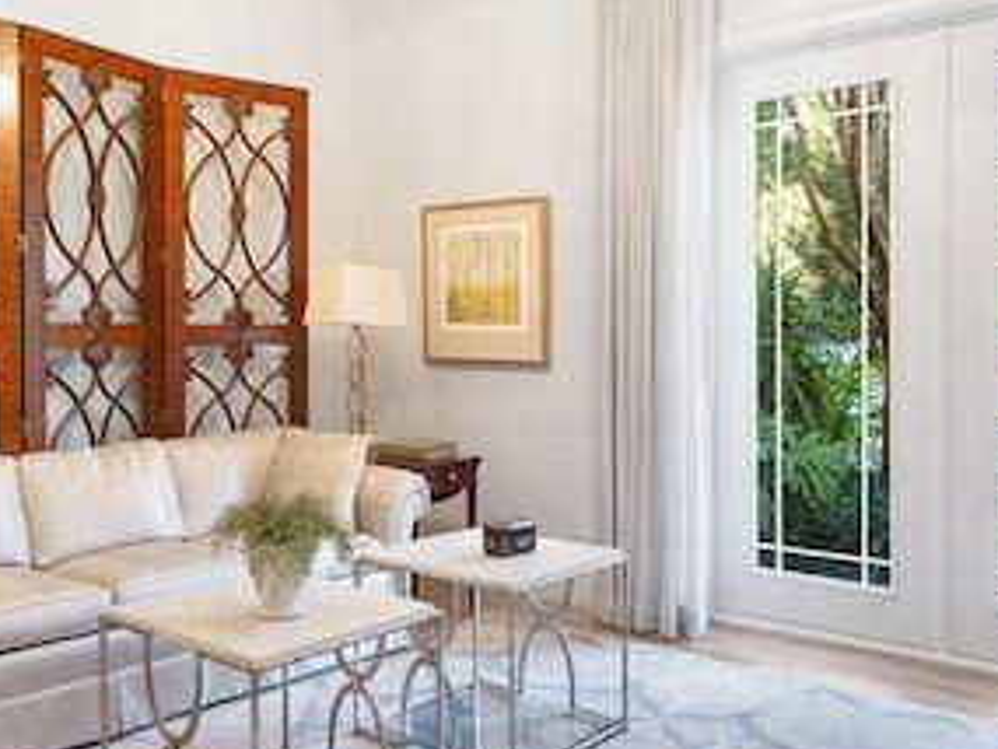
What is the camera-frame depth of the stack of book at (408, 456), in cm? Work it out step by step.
Edges: (369, 454), (458, 453)
True span across the view ≈ 39.9 cm
Span in pixels = √((458 - 369)² + (454 - 453)²) = 89 px
Focal length ≈ 1120 px
Distance = focal length · true span / span in pixels = 1120 · 39.9 / 89 = 502.1 cm
